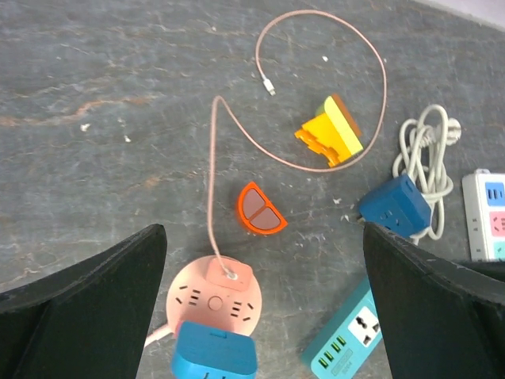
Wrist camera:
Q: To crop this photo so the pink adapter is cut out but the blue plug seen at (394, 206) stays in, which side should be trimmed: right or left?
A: Left
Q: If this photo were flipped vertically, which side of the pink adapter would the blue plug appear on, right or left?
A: Right
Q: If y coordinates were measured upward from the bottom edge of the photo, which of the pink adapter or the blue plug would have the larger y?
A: The blue plug
